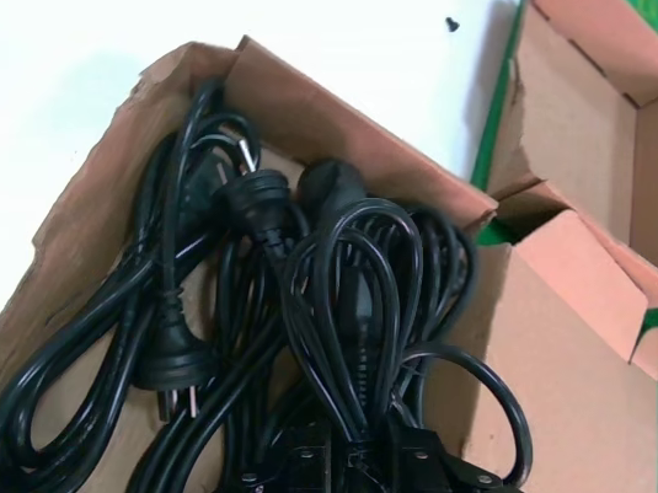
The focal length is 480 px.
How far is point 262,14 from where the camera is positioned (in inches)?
12.18

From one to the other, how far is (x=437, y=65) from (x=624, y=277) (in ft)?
0.700

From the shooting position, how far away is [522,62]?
0.418m

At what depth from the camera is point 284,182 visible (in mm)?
225

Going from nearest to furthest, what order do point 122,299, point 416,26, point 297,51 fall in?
point 122,299 → point 297,51 → point 416,26

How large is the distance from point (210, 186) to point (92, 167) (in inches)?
2.19

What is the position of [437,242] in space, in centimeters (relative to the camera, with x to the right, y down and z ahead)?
(5.5, -0.2, 24.5)

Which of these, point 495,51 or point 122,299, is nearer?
point 122,299

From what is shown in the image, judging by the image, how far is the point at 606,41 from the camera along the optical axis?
456 mm

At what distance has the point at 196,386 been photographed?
20.2 centimetres

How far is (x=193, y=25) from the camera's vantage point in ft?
0.923

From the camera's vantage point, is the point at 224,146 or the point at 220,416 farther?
the point at 224,146

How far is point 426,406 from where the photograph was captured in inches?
10.88

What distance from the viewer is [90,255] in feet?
0.679

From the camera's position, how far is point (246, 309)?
0.768 feet

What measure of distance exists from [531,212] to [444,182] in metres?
0.098

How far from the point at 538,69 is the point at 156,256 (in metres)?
0.379

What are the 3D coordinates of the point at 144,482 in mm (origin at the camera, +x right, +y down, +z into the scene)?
(-77, 98, 198)

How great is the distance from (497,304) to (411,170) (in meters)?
0.094

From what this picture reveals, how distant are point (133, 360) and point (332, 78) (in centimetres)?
22.3

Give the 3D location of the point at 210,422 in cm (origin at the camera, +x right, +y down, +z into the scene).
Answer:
(-5.1, 7.6, 20.7)

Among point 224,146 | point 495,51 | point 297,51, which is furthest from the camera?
point 495,51

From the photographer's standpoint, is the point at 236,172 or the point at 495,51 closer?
the point at 236,172
